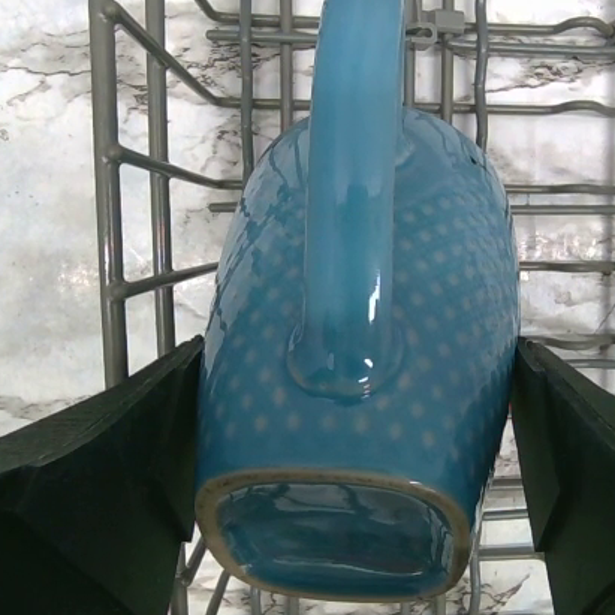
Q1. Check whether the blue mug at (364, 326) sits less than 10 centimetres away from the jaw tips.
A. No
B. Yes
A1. B.

